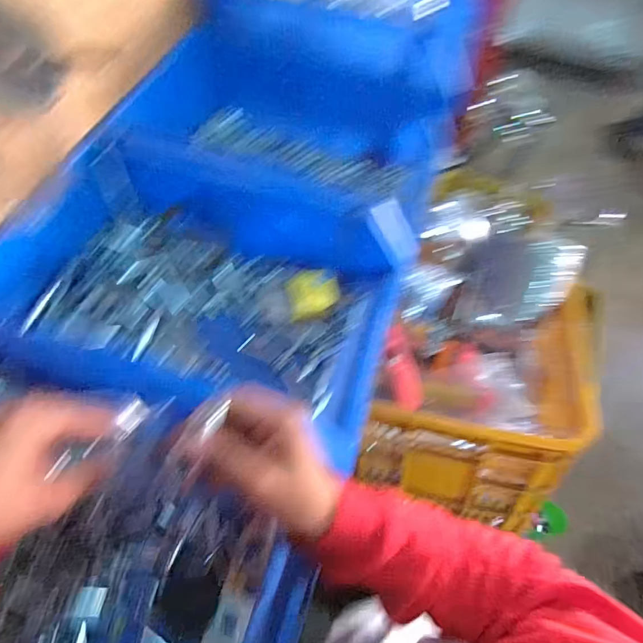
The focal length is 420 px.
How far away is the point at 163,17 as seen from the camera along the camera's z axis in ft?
2.15

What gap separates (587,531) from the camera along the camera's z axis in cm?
134.1

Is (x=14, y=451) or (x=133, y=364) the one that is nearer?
(x=14, y=451)

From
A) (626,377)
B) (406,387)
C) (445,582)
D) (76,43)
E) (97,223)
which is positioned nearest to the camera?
(445,582)

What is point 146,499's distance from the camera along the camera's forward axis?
1.521 feet

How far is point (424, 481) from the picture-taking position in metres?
0.64

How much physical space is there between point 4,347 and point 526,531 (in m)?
1.21

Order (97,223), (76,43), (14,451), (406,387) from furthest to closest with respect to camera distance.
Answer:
(406,387), (97,223), (76,43), (14,451)

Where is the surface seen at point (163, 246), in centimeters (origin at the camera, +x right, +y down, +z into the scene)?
(-22.7, -10.6, 62.7)

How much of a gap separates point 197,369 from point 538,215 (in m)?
1.54

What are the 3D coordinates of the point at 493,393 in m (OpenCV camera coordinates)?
(0.293, 0.124, 0.706)

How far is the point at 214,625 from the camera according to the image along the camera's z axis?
416 millimetres

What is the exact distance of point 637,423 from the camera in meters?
1.88

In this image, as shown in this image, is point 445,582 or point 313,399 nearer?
point 445,582

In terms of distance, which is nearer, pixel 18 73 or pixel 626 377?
pixel 18 73

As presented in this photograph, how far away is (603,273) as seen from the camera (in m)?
2.17

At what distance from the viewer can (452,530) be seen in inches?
13.71

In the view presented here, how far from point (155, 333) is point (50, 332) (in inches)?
4.70

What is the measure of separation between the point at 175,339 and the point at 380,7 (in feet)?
2.17

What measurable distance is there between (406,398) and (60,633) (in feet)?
1.80

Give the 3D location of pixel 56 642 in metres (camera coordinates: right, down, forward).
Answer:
(-0.255, 0.310, 0.391)

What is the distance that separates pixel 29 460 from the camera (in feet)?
0.89

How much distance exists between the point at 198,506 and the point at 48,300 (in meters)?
0.31
